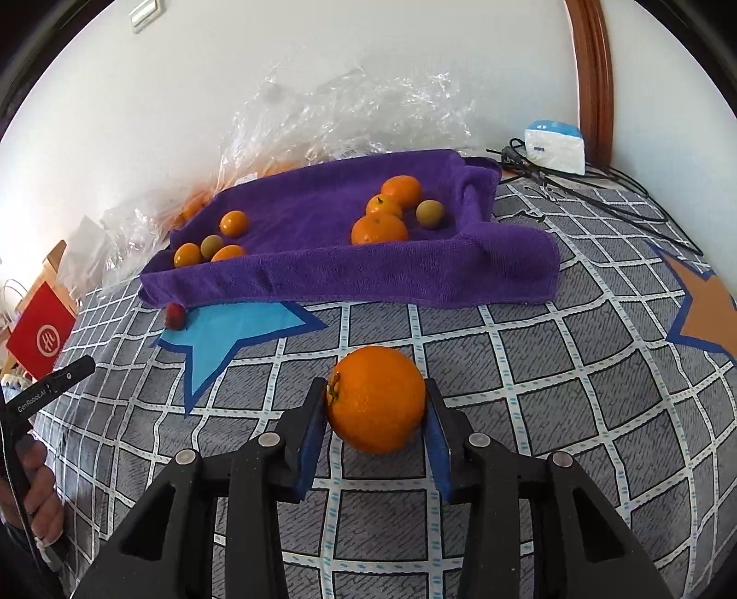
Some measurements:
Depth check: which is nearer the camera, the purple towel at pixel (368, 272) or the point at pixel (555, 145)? Of the purple towel at pixel (368, 272) and the point at pixel (555, 145), the shallower in depth is the purple towel.
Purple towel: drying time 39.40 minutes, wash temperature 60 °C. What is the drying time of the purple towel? The drying time of the purple towel is 39.40 minutes.
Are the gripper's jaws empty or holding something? Holding something
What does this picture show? A black gripper holds an orange fruit above a grey checked cloth with star shapes, with more round fruits on a purple towel behind it and clear plastic near the wall.
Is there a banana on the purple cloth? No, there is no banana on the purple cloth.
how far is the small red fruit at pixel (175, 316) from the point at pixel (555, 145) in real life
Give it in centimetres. The actual distance between the point at pixel (555, 145) and the small red fruit at pixel (175, 316) is close to 48.0 cm.
